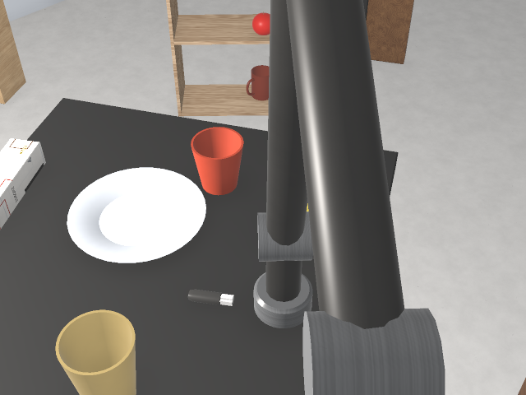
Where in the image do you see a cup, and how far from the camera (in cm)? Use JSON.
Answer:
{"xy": [218, 169], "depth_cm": 92.5}

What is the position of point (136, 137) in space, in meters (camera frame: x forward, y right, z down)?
(1.068, -0.200, -0.095)

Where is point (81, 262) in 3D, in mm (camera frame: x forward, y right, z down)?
(873, -235, 85)

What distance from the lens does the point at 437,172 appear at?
7.474ft

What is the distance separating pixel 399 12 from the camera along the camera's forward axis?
263.7 centimetres

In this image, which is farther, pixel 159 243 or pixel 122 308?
pixel 159 243

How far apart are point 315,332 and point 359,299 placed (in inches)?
1.00

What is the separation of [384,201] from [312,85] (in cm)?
6.8

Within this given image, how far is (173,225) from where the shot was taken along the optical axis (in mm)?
918

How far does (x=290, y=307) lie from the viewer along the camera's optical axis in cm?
77.5

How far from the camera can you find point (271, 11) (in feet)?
1.505

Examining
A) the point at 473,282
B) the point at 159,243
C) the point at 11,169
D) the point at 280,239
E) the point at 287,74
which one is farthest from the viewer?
the point at 473,282

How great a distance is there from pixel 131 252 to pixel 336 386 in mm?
613

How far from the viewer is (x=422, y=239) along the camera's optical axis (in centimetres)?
204.6

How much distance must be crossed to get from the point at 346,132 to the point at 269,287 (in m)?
0.471

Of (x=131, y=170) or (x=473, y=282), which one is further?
(x=473, y=282)

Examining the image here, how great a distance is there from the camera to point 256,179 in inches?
39.08

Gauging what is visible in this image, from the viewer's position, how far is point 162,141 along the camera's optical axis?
1062 millimetres
